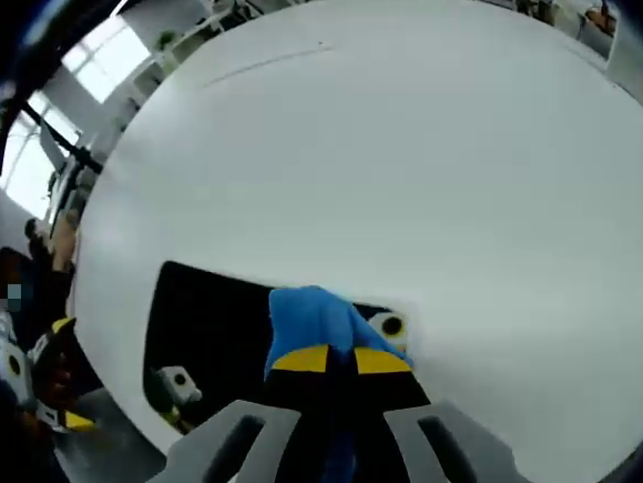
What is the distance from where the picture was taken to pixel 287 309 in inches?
4.81

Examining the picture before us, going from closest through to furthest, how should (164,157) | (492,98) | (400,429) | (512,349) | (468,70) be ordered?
1. (400,429)
2. (512,349)
3. (492,98)
4. (468,70)
5. (164,157)

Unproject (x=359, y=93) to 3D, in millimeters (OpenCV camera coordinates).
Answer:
(41, -162, 217)

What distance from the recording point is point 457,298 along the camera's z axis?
128mm

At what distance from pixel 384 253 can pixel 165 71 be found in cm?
409.9

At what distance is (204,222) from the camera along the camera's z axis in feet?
0.69

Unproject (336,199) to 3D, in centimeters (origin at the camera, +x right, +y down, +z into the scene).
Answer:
(1.1, -3.2, 17.6)

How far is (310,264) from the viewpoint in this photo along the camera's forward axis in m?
0.16

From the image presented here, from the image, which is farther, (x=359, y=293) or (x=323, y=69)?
(x=323, y=69)

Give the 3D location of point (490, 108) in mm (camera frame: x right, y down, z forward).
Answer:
(177, -141, 168)

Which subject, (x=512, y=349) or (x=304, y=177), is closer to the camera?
(x=512, y=349)

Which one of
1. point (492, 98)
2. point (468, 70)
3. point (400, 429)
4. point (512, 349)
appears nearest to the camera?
point (400, 429)

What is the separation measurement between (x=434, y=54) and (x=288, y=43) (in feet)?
0.94

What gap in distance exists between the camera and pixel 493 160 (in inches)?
5.89

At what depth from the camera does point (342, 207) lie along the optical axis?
0.17 meters

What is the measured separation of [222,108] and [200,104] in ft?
0.30

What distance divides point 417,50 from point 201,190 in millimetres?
348

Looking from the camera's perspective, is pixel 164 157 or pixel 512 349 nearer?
pixel 512 349

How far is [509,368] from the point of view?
9.9cm

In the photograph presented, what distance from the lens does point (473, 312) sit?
0.12m

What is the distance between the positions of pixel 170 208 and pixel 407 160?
0.864 feet

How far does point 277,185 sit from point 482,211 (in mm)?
168

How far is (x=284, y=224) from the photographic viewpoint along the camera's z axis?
0.18 m
